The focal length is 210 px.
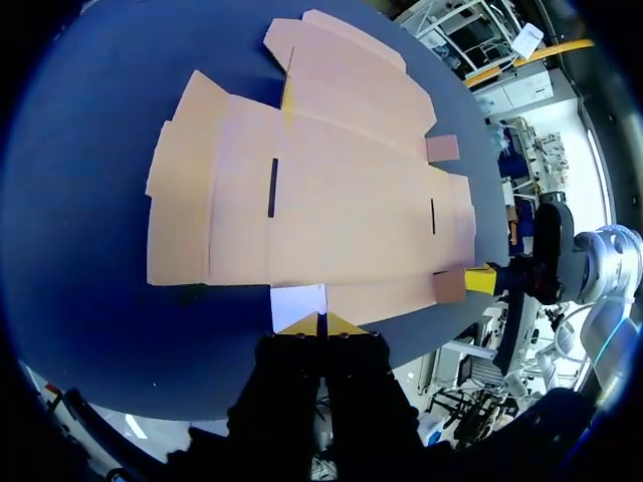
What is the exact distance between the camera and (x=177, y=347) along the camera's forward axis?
0.10 metres

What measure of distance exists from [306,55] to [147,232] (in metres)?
0.22

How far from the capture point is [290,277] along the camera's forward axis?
0.14 meters

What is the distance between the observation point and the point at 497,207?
0.40 metres

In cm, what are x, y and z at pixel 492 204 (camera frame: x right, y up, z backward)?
(39.7, 7.3, -37.7)

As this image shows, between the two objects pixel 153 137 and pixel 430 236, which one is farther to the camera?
pixel 430 236

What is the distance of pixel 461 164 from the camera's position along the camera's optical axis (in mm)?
299

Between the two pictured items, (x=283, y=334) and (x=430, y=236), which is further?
(x=430, y=236)

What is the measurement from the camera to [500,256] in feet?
1.29

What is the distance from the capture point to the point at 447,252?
0.24 meters

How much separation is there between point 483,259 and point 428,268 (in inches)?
8.40

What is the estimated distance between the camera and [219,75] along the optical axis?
0.13 metres

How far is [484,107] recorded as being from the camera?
2.36m

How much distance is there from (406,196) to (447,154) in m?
0.09

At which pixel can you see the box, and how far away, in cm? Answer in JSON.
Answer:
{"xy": [332, 201], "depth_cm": 16.5}

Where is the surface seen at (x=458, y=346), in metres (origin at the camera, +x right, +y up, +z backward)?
(0.951, -0.785, -1.114)

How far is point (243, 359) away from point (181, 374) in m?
0.05

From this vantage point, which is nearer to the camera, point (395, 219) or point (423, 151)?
point (395, 219)
